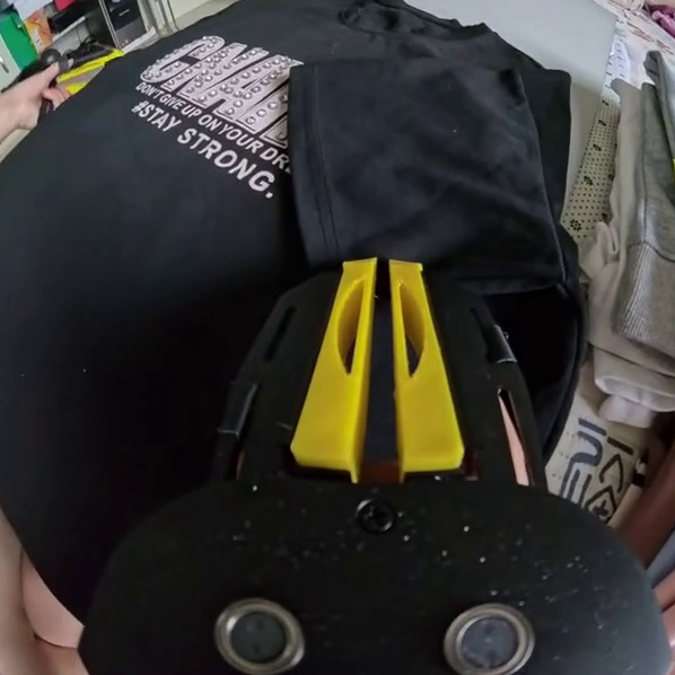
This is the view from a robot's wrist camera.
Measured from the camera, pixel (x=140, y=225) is 20.2 centimetres away.
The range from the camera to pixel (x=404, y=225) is 19.9 centimetres.
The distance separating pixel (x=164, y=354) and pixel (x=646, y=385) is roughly 31.0 centimetres.
